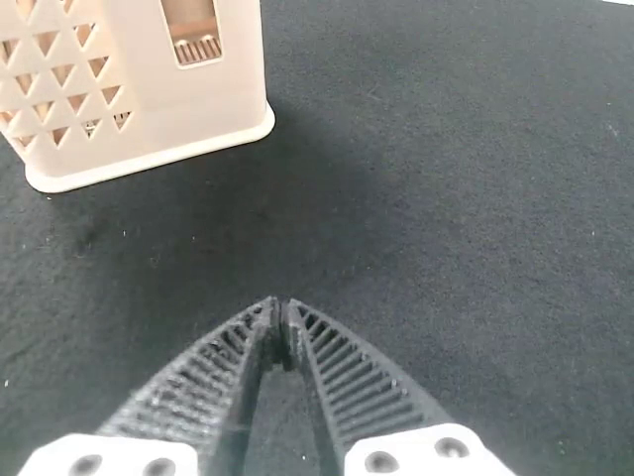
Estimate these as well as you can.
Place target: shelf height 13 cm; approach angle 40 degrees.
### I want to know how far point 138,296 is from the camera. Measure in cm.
22.5 cm

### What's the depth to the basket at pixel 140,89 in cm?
25.4 cm

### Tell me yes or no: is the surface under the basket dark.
Yes, it is dark.

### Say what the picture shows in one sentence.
A gripper with ribbed fingers points toward a dark surface where a pale plastic basket with cutouts sits.

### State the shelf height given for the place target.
13 cm

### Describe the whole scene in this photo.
A cream-colored plastic basket with triangular cutouts stands on a dark, fabric-like surface at the upper left. At the bottom, two dark ribbed gripper fingers with white mounts meet at their tips. The rest of the surface is mostly bare.

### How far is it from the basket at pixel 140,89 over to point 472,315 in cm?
21.5 cm

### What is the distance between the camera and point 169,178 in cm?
26.9 cm

